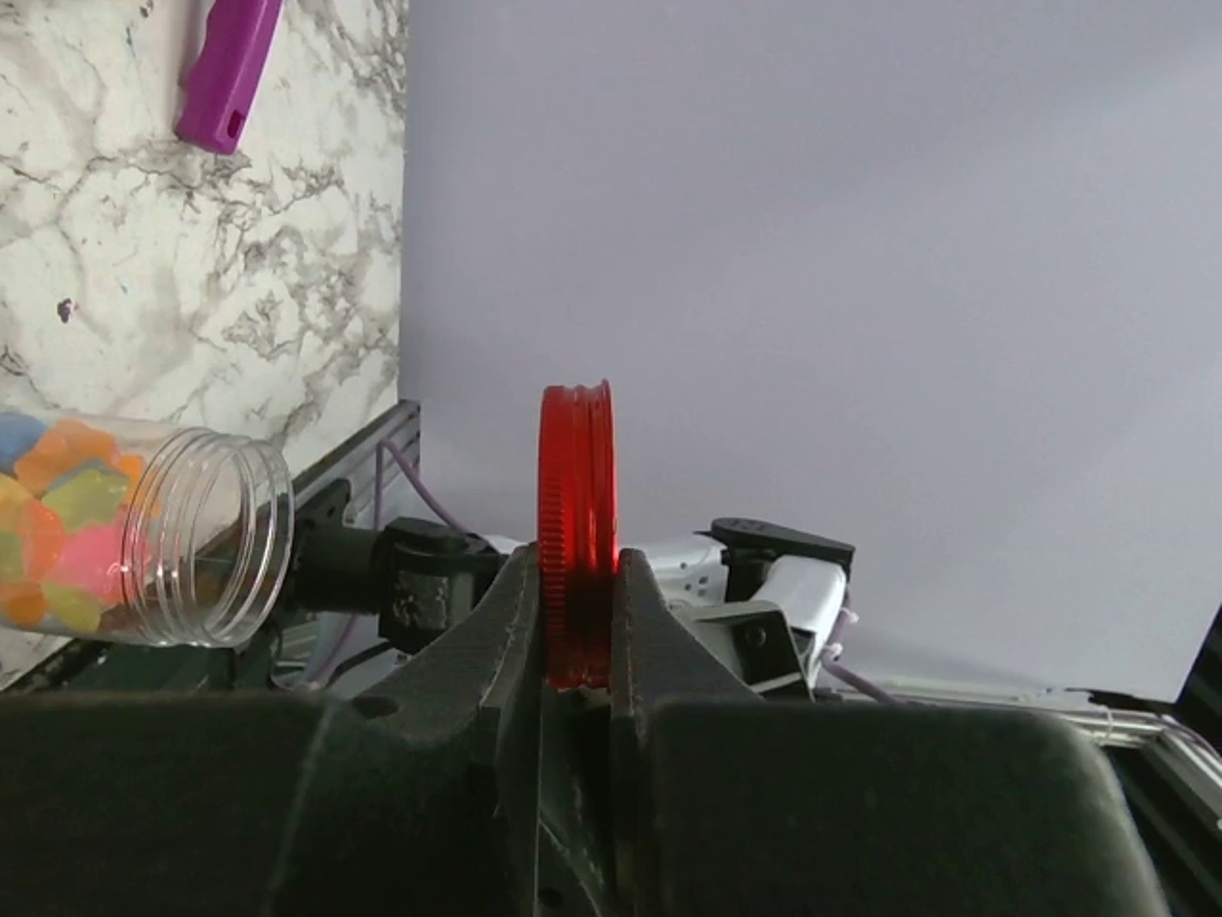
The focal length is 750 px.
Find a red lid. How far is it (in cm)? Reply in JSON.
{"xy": [577, 514], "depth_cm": 12.6}
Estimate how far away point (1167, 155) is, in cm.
69.9
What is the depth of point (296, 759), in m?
0.032
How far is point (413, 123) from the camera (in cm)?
71.3
